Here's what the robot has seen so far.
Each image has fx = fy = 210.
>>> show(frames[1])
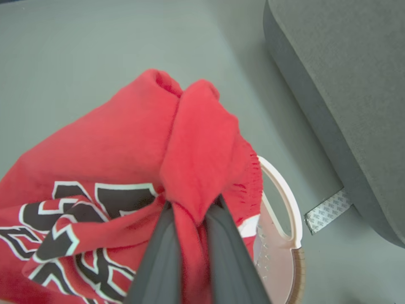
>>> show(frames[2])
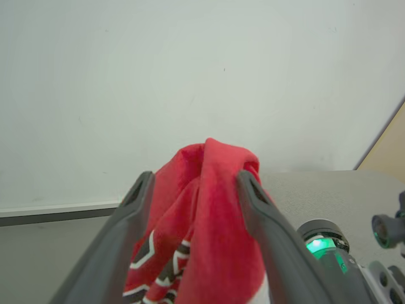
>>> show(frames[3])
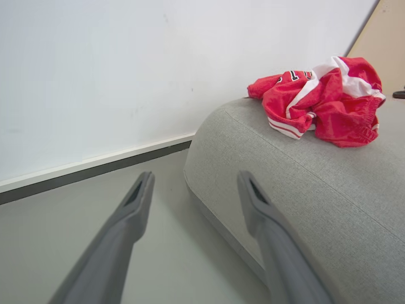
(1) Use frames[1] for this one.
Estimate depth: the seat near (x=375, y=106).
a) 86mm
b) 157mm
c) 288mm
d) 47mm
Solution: c) 288mm
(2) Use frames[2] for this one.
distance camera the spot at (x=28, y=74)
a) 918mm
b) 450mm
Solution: b) 450mm
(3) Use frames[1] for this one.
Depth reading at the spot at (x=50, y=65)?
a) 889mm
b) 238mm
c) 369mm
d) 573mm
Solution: c) 369mm
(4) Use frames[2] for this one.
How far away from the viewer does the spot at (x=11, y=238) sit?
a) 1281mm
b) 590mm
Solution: b) 590mm
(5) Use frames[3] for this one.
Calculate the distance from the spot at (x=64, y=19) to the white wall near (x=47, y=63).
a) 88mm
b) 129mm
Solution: a) 88mm
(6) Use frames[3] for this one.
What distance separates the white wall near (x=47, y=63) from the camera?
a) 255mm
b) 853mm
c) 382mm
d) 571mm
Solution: c) 382mm
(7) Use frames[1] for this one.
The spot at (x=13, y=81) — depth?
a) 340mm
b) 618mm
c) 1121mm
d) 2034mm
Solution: a) 340mm
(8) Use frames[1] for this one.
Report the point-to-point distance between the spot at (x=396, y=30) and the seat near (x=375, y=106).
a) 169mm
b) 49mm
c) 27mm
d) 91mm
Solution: d) 91mm
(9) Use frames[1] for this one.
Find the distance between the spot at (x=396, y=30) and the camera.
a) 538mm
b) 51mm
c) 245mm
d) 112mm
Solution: c) 245mm
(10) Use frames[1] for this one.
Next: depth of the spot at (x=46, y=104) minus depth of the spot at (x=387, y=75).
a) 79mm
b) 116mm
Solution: a) 79mm
